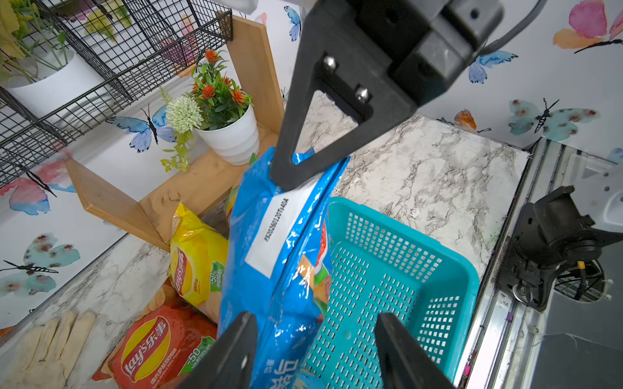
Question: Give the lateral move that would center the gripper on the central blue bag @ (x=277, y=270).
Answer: Left by 18 mm

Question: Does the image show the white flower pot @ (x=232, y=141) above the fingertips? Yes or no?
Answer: Yes

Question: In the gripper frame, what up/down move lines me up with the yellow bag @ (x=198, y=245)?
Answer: Down by 148 mm

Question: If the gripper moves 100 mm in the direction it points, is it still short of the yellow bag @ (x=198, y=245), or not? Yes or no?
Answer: Yes

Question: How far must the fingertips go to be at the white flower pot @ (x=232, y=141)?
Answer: 418 mm

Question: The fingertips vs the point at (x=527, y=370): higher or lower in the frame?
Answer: Higher

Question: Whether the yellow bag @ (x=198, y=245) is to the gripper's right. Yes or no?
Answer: No

